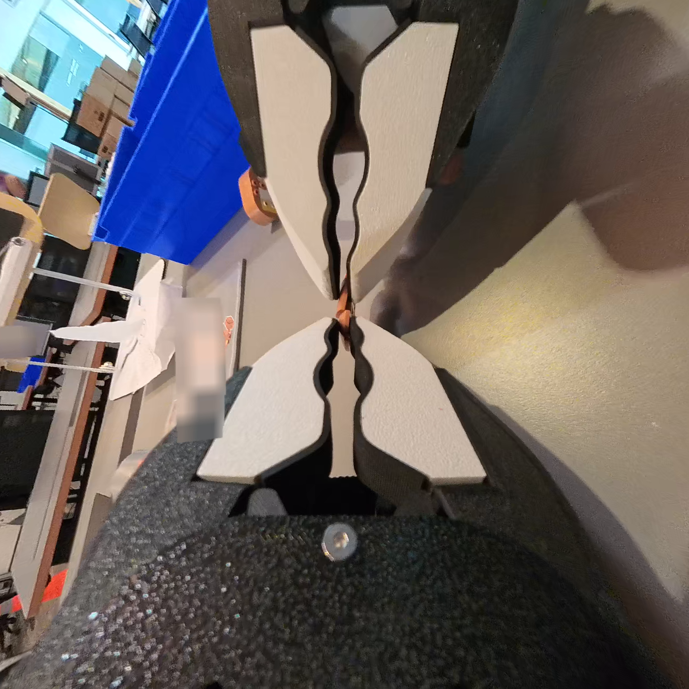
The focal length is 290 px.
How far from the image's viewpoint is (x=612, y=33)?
123mm

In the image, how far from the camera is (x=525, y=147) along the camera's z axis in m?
0.14

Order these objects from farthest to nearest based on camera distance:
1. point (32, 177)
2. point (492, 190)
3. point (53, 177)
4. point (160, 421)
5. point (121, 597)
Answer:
point (32, 177) > point (53, 177) > point (160, 421) > point (492, 190) > point (121, 597)

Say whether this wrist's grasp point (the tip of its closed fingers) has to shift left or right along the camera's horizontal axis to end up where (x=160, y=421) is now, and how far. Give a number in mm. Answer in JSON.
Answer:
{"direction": "left", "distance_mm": 218}

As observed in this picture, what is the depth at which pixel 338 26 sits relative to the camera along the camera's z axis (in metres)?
0.10

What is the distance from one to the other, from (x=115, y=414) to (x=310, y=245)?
523mm

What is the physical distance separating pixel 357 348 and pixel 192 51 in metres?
0.25

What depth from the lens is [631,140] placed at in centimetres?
11.1

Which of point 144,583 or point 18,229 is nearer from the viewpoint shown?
point 144,583

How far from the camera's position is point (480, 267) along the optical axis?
137 mm

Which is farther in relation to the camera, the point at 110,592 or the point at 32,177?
the point at 32,177

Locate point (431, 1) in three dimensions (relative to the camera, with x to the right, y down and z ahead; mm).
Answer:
(24, -96, 81)

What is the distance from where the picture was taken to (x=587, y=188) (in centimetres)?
11.6

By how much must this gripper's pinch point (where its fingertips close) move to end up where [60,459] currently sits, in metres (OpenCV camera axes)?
(-1.315, 0.541, 1.194)

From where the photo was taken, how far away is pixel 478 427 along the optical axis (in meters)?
0.07

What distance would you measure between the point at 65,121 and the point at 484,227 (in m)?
7.16

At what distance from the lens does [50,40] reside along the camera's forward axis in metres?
4.52

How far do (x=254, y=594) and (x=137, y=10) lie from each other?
7.73 m

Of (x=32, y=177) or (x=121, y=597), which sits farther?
(x=32, y=177)

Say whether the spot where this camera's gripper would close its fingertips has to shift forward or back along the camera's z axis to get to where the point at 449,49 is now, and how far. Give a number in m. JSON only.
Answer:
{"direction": "back", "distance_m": 0.059}

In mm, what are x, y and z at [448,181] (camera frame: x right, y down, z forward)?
(55, -86, 153)

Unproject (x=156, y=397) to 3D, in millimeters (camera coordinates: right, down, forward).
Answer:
(-240, 68, 369)

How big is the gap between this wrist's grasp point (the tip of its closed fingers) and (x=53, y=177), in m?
2.17

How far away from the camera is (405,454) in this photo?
0.221 feet

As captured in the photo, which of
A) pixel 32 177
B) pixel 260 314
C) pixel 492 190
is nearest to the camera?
pixel 492 190

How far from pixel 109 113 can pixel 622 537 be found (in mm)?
3019

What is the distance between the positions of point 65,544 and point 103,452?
1.30 meters
